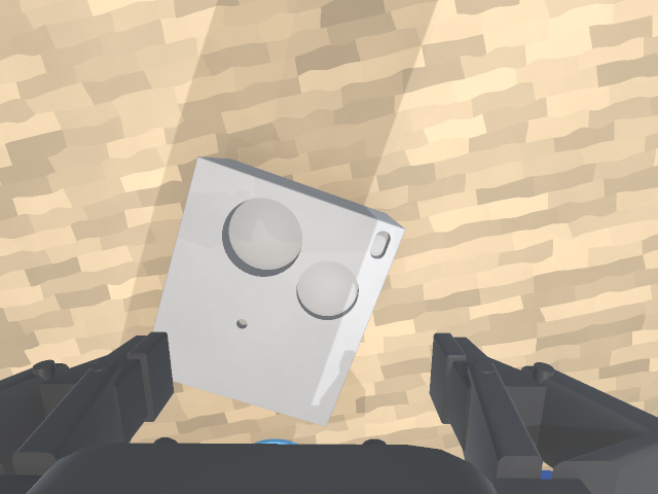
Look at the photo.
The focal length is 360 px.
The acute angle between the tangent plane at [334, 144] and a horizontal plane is 0 degrees.
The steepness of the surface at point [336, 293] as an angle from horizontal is 0 degrees.
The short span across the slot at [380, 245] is 1 cm.
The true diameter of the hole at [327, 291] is 4 cm.
